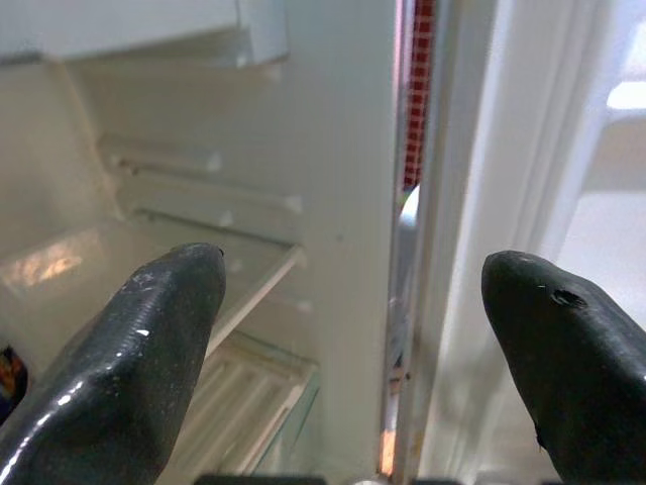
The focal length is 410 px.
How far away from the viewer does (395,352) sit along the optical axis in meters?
0.458

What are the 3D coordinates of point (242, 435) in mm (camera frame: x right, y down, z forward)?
(-86, 203, 425)

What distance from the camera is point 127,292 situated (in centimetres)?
6.9

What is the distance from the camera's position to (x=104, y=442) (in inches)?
2.18

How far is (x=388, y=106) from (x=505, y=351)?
0.799 ft

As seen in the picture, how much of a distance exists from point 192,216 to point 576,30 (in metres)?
0.392

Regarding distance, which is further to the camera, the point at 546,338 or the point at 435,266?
the point at 435,266

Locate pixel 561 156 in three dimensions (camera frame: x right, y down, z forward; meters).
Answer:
(0.127, -0.046, 0.215)

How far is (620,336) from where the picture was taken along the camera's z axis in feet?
0.202

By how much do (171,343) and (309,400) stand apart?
0.495m

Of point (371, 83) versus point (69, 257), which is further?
point (69, 257)

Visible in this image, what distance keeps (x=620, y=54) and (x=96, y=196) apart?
0.500 m

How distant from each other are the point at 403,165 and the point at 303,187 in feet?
0.319

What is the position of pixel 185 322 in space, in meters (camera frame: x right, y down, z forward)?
(-0.026, 0.015, 0.075)

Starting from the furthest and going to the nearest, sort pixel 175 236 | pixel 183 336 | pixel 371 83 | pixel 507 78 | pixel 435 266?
1. pixel 175 236
2. pixel 435 266
3. pixel 371 83
4. pixel 507 78
5. pixel 183 336

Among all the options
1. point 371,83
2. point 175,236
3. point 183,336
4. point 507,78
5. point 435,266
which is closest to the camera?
point 183,336

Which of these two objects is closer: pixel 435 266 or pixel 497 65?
pixel 497 65

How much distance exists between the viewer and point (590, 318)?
0.216ft

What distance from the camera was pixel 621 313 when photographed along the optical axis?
6.7cm

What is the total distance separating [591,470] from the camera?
0.066m

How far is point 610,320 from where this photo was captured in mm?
64

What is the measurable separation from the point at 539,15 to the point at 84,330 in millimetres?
238

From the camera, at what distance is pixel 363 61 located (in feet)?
0.945
